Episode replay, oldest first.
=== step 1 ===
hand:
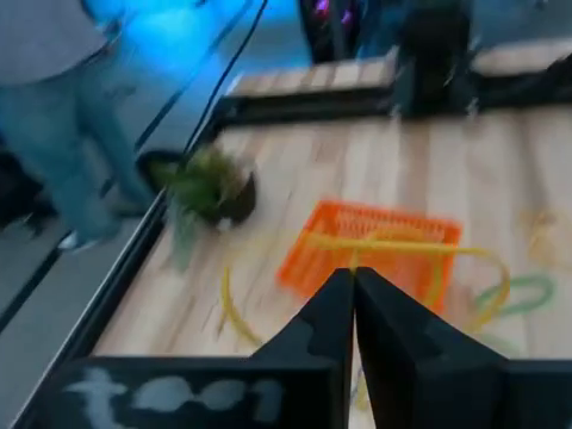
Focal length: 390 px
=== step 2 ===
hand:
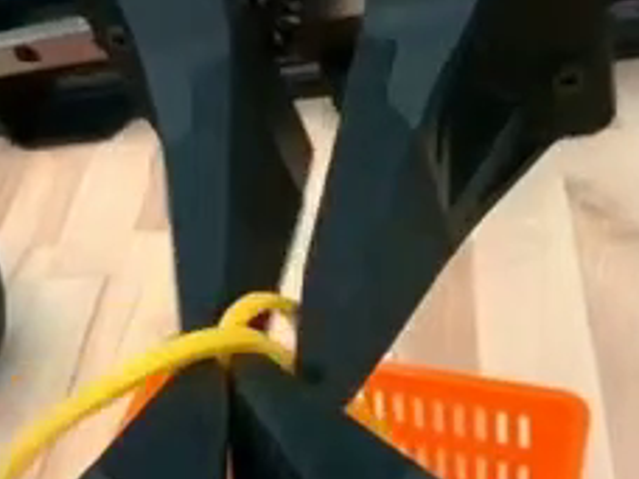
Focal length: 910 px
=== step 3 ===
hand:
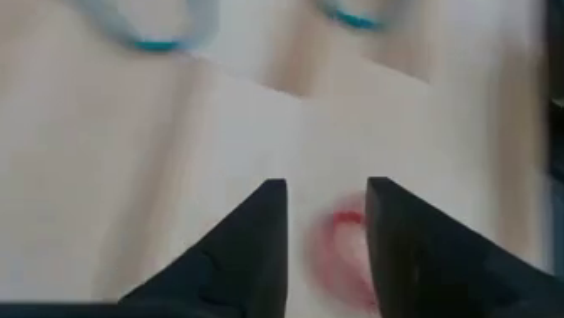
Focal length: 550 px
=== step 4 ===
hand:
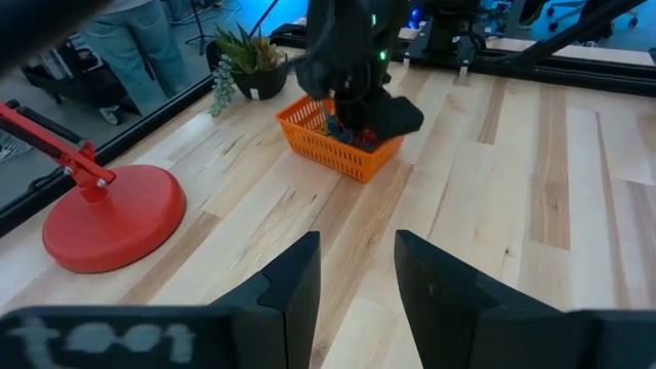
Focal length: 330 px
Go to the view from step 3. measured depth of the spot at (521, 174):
210mm
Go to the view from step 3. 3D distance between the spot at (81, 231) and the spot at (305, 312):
68mm
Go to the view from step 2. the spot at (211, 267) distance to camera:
125mm
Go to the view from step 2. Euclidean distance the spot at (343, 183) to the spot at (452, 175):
24mm
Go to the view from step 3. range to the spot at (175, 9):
185mm
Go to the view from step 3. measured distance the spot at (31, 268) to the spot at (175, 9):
94mm
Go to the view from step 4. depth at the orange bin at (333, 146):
400mm
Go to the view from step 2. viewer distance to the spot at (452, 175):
141mm
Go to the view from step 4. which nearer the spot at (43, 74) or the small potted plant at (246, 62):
the small potted plant at (246, 62)
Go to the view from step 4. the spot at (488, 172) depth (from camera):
416mm
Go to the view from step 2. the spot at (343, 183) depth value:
123mm
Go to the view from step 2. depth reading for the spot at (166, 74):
142mm
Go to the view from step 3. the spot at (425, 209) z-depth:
92mm
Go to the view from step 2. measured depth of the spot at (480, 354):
398mm
